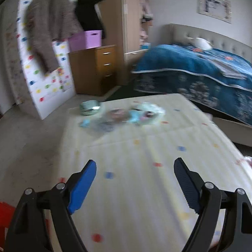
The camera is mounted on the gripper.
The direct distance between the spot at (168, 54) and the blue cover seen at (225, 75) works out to 269 mm.
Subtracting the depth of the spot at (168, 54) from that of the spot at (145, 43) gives 1585 mm.
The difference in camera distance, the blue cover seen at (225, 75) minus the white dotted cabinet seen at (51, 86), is -788 mm.
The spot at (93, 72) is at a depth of 1248 mm.
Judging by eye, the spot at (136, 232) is 126 mm from the camera.
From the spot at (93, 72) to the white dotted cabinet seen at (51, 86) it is 503 mm.
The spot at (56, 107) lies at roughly 1294 mm from the camera.
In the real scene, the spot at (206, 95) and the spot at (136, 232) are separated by 609 mm, point to point.
